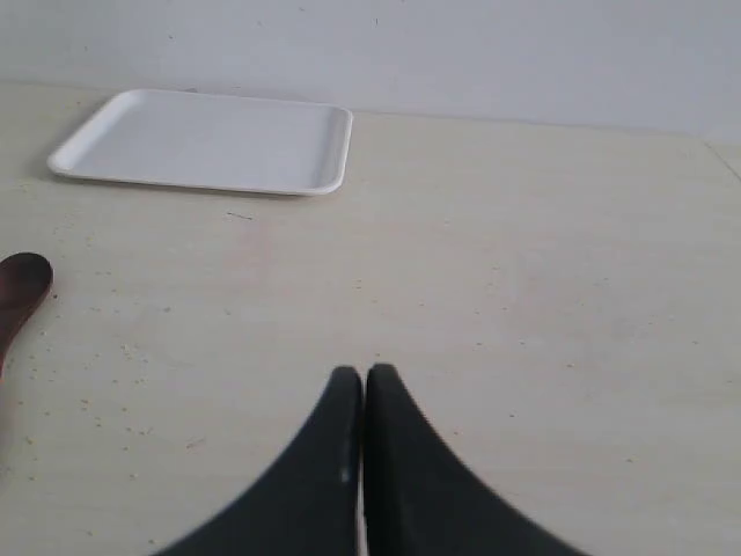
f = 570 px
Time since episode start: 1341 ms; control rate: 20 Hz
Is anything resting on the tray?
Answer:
No, it's empty.
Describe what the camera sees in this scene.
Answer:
A pale tabletop with small dark marks fills most of the view, with an empty white tray near the back left. A dark reddish-brown spoon is partly in view at the left edge. The dark gripper fingers reach in from the bottom, and there is a plain light background behind the table.
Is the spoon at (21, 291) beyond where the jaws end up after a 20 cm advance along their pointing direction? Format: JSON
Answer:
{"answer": true}
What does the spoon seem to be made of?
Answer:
It seems to be made of dark wood.
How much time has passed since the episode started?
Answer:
1341 ms
